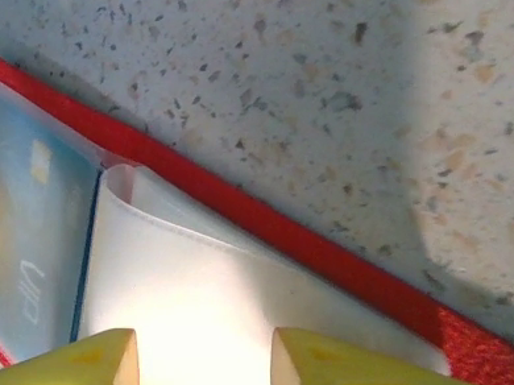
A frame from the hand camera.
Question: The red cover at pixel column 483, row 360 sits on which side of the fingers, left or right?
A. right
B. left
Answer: A.

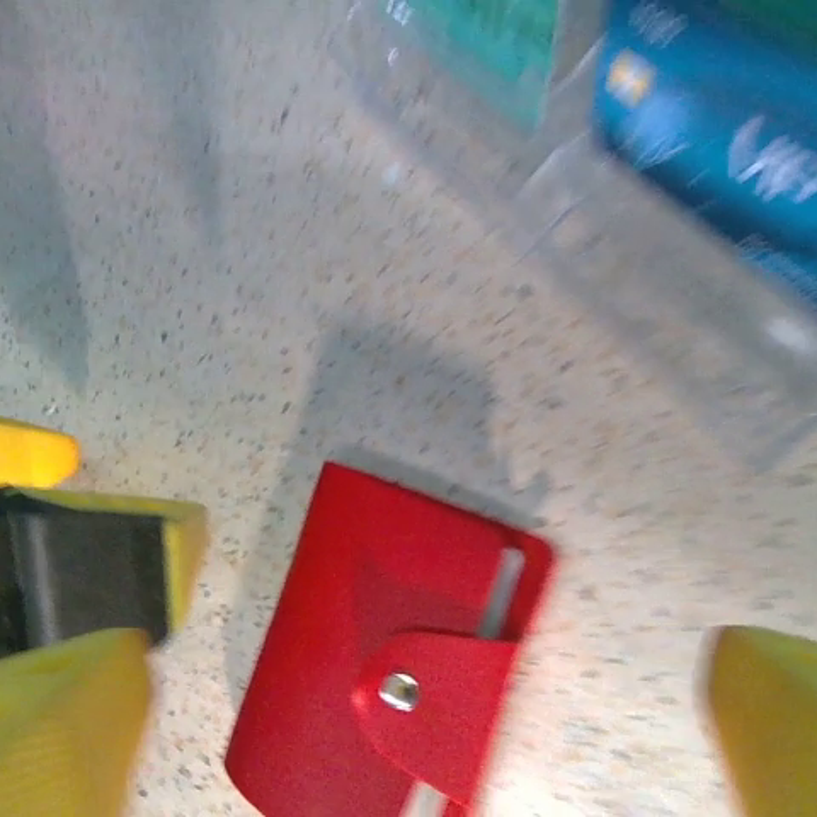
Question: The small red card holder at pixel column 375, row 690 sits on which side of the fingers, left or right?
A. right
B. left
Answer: B.

